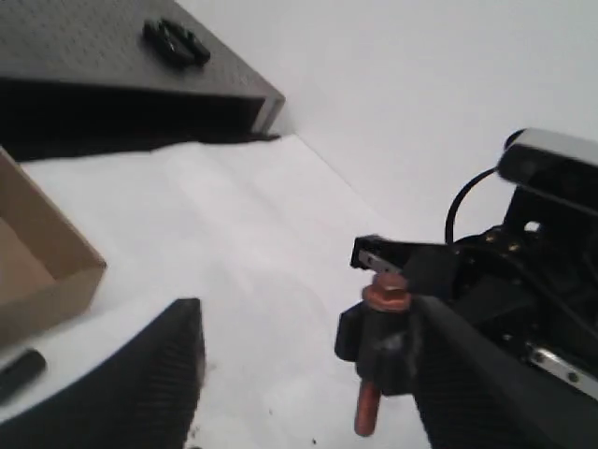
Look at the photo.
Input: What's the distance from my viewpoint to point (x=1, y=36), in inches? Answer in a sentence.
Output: The distance between the lens and point (x=1, y=36) is 19.4 in.
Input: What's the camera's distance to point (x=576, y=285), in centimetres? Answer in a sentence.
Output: The camera is separated from point (x=576, y=285) by 21.5 cm.
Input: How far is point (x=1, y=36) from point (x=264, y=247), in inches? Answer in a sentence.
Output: distance from point (x=1, y=36) to point (x=264, y=247) is roughly 14.3 in
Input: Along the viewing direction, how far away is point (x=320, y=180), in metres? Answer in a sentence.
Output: Point (x=320, y=180) has a depth from the camera of 0.821 m.
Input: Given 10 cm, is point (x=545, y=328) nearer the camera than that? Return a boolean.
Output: False
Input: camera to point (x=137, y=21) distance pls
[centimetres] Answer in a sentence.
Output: Point (x=137, y=21) has a depth from the camera of 75.5 cm.
